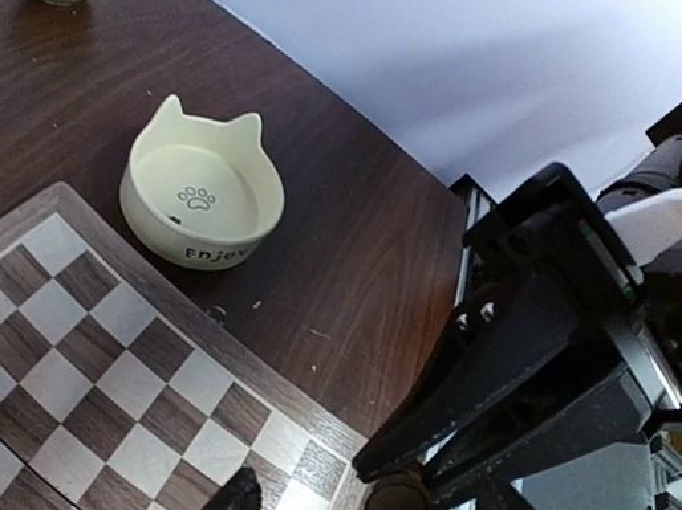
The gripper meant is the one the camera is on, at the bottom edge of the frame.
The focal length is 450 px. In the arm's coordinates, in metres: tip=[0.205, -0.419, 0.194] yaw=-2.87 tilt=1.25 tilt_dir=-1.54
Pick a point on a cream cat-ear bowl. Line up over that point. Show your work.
Cream cat-ear bowl: pixel (201, 195)
Going straight down, the gripper lands at: (363, 493)
Gap right in the picture ~ -0.047 m
Gap up in the picture ~ 0.240 m
Picture right, in the arm's axes = (cos(yaw), sin(yaw)) = (cos(-2.87), sin(-2.87)) = (-0.963, -0.268)
Picture up, in the arm's axes = (-sin(yaw), cos(yaw)) = (0.268, -0.963)
Move = gap right * picture right + gap up * picture up = -0.047 * (-0.963, -0.268) + 0.240 * (0.268, -0.963) = (0.110, -0.219) m
New position = tip + move = (0.205, -0.419) + (0.110, -0.219) = (0.315, -0.638) m
Distance to move = sqrt(0.110**2 + (-0.219)**2) = 0.245 m
Lined up before moving (within 0.02 m)? 0.245 >= 0.02, so no
